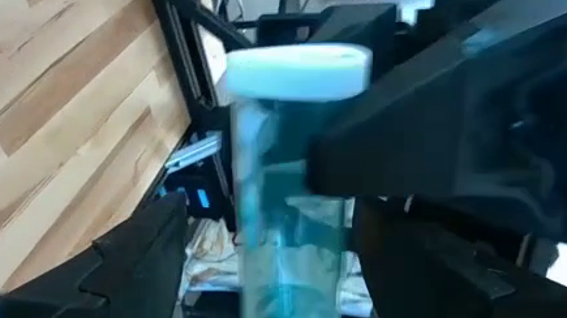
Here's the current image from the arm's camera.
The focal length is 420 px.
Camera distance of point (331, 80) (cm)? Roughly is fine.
8 cm

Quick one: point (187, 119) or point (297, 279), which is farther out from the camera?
Point (187, 119)

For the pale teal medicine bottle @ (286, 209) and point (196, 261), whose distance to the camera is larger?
Point (196, 261)

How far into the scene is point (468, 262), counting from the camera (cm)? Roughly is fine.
7 cm

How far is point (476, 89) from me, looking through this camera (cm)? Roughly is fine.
10 cm

